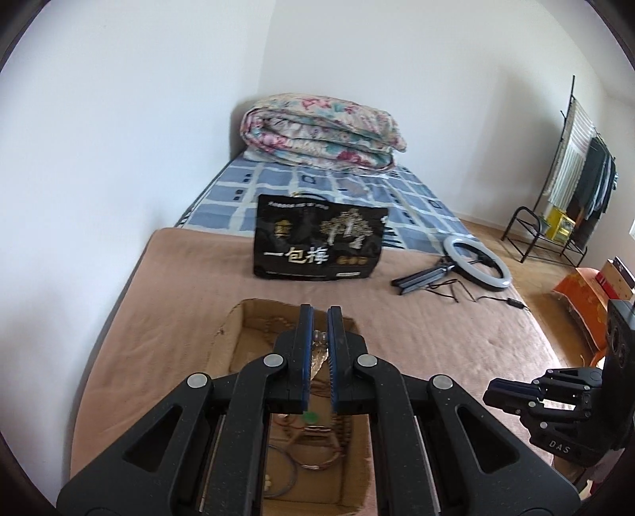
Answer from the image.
pixel (229,291) observed depth: 39cm.
camera proximity pixel (410,285) vs pixel (277,226): Pixel (277,226).
pixel (166,97) range from camera: 36cm.
d(pixel (277,226), pixel (192,301)): 19cm.
pixel (487,372) distance from lens: 33cm.
pixel (192,301) vs pixel (470,254) closest: Pixel (192,301).
